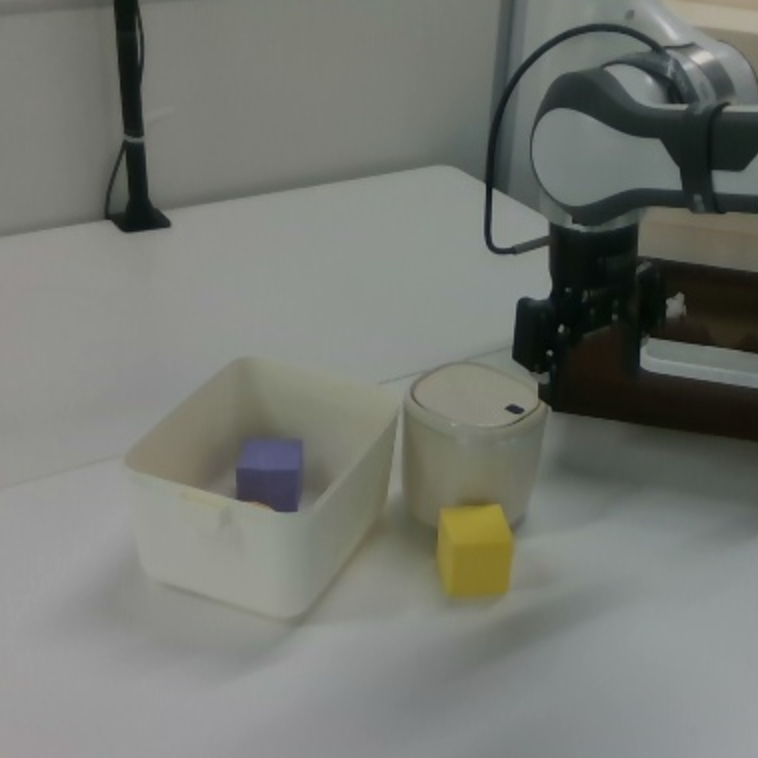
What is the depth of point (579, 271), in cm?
98.6
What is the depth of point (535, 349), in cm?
101.4
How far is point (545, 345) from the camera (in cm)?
104.6
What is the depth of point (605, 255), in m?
0.976
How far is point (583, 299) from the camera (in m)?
1.018
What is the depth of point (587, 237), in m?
0.971
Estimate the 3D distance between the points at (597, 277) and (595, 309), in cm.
4.0
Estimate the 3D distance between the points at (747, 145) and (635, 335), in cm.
36.7
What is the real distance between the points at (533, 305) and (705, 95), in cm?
23.9
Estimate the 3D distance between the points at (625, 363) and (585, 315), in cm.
10.6
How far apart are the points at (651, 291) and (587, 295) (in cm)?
7.5
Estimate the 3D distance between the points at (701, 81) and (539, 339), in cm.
26.2
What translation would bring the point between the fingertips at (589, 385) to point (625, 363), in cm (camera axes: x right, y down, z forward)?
3.4, -2.1, 1.9
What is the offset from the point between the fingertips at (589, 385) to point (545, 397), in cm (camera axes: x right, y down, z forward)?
-4.1, 1.3, -3.4
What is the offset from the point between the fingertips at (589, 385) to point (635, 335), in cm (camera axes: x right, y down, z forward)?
4.0, -4.4, -0.8
